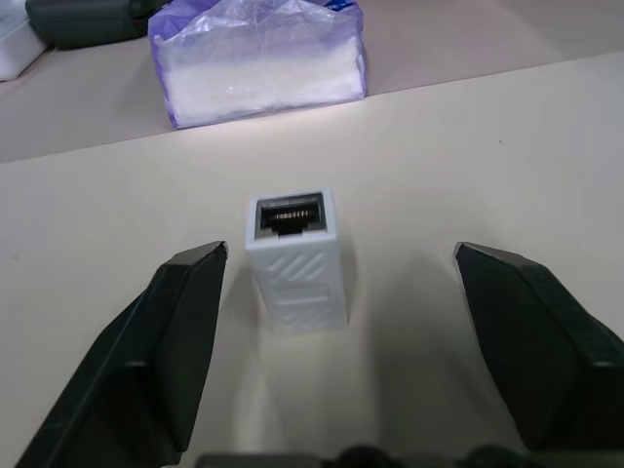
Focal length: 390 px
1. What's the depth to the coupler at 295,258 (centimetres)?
8.4
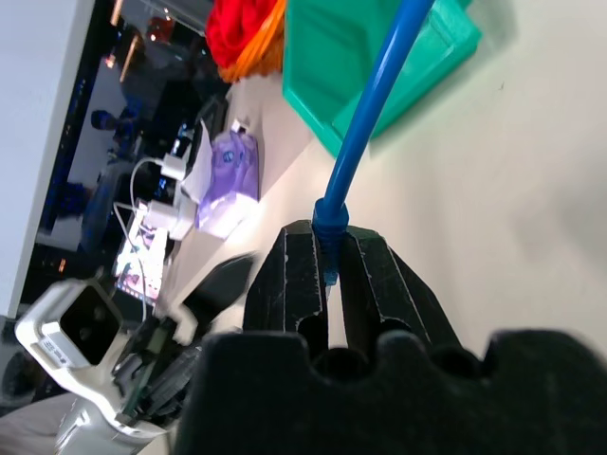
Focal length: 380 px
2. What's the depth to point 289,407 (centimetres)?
5.0
